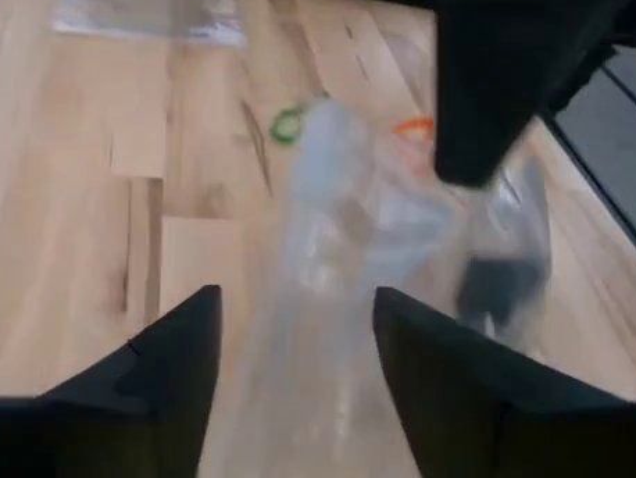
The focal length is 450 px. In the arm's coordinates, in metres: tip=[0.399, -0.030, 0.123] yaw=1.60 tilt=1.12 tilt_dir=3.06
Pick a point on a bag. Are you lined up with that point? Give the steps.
Bag: at (358, 268)
Spot straight below the gripper: (225, 462)
Gap right in the picture: about 0.075 m
Gap up in the picture: about 0.112 m
Picture right, in the arm's axes = (cos(yaw), sin(yaw)) = (cos(1.60), sin(1.60)) = (-0.029, 1.000)
Picture up, in the arm's axes = (-sin(yaw), cos(yaw)) = (-1.000, -0.029)
Move = gap right * picture right + gap up * picture up = 0.075 * (-0.029, 1.000) + 0.112 * (-1.000, -0.029) = (-0.114, 0.072) m
Goal = tip + move = (0.399, -0.030) + (-0.114, 0.072) = (0.285, 0.042) m
Distance to move = sqrt((-0.114)^2 + 0.072^2) = 0.135 m
Lined up (within 0.02 m)? 0.135 >= 0.02, so no
